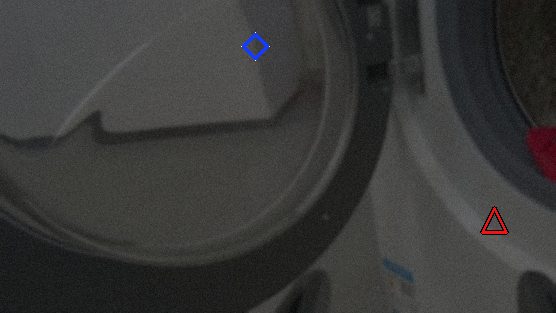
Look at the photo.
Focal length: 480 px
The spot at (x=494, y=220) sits 19.6 inches from the camera.
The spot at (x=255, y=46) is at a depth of 18.4 inches.
